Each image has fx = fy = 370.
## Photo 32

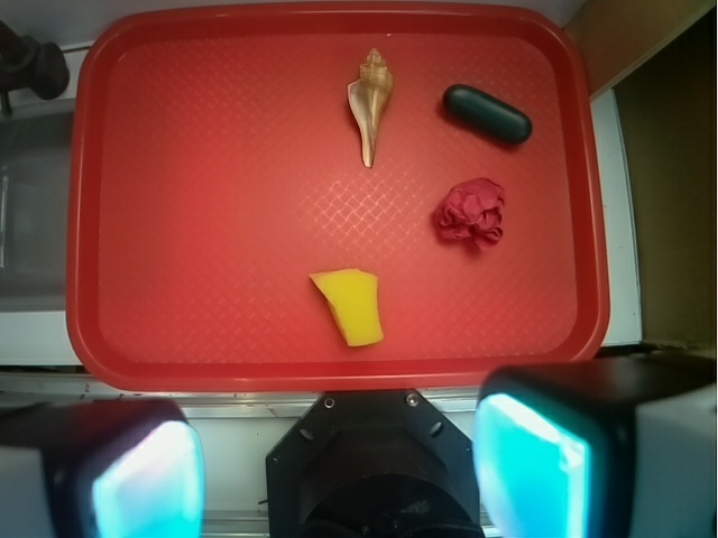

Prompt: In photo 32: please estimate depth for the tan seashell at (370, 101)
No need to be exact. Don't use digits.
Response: twenty-seven centimetres

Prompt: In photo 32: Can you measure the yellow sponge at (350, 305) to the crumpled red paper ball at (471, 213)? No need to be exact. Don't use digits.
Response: ten centimetres

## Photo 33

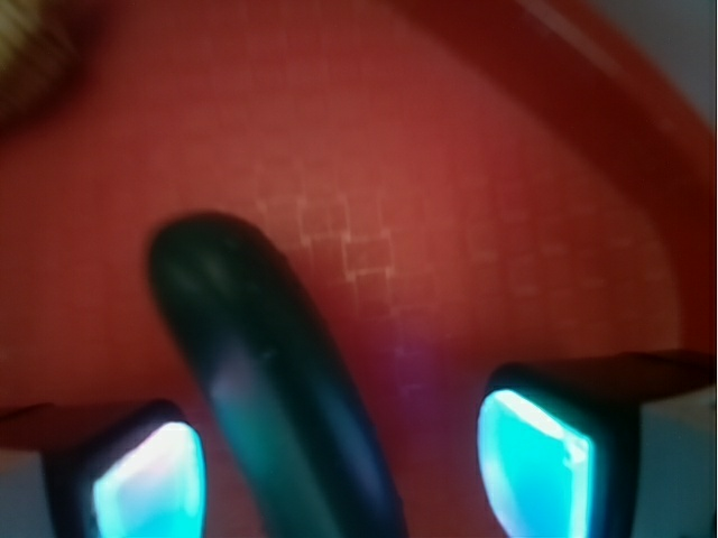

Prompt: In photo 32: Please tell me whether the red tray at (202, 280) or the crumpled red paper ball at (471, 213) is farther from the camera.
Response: the red tray

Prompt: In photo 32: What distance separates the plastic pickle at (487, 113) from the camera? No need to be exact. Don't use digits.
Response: twenty-eight centimetres

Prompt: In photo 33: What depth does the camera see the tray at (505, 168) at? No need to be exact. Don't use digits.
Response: nine centimetres

